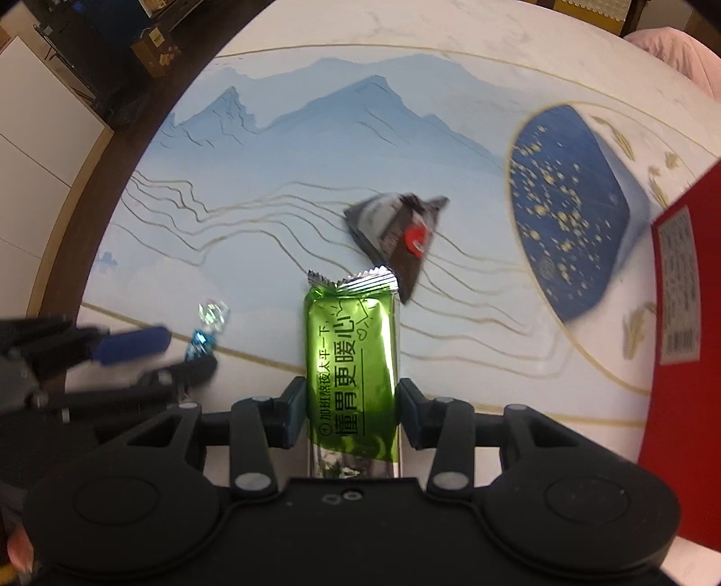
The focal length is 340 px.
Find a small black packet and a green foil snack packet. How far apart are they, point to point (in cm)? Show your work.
Small black packet: pixel (391, 226), depth ≈ 15.8 cm
Green foil snack packet: pixel (351, 357), depth ≈ 14.4 cm
Offset in the image plane ≈ 6.3 cm
Depth offset = 15.8 − 14.4 = 1.4 cm
Total distance = √(offset in the image plane² + depth offset²) = √(6.3² + 1.4²) = 6.5 cm
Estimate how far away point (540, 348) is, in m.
0.168
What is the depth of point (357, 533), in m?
0.044
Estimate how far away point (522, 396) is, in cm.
16.3
